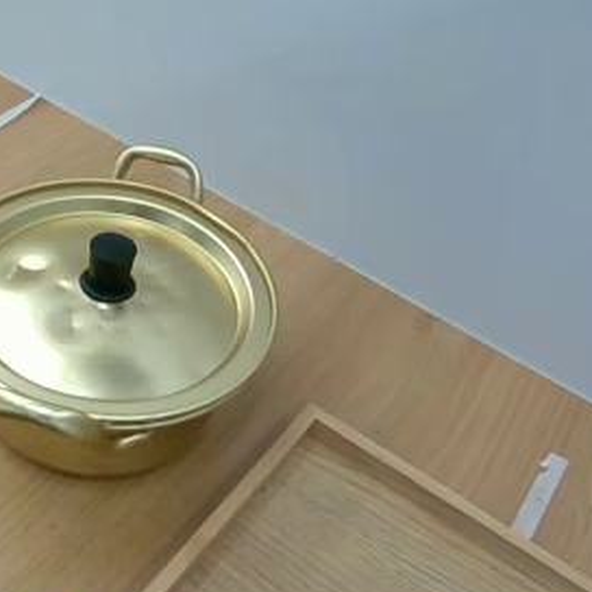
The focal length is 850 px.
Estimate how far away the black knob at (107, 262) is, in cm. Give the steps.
Real size ≈ 3.4 cm
Edges: (107, 231), (107, 303)
Apparent size = 303 - 231 = 72 px
Depth = focal length · real size / apparent size = 850 · 3.4 / 72 = 40.1 cm
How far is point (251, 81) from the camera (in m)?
0.54
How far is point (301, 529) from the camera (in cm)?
42.6
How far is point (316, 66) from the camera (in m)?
0.51
